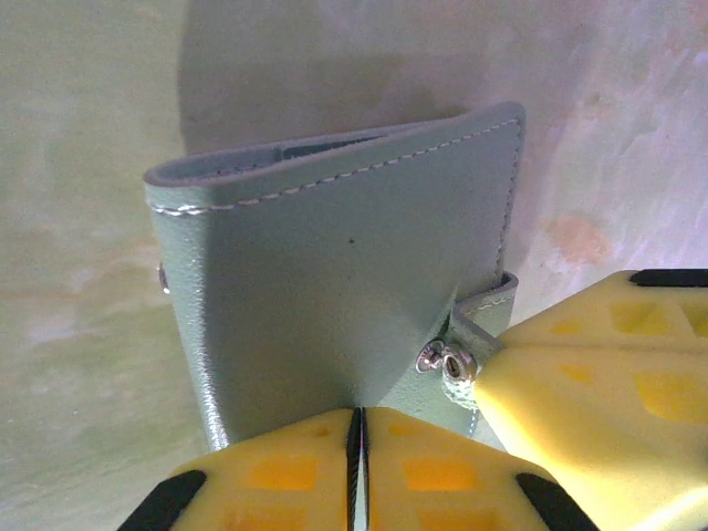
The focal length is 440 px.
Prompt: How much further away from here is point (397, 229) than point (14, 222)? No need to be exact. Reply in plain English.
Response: Point (397, 229) is 2 cm farther back.

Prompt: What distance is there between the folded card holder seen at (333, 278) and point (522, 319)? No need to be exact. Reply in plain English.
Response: Just about 11 cm.

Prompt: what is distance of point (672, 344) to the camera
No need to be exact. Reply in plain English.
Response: It's about 8 cm away.

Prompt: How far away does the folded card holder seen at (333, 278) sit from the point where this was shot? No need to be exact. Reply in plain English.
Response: It's about 7 cm away.

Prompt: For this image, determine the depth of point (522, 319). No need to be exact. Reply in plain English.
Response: 16 cm.

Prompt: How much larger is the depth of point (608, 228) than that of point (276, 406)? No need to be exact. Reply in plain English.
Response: Roughly 10 cm.

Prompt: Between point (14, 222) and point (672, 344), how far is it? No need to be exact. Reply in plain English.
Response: My estimate is 10 cm.

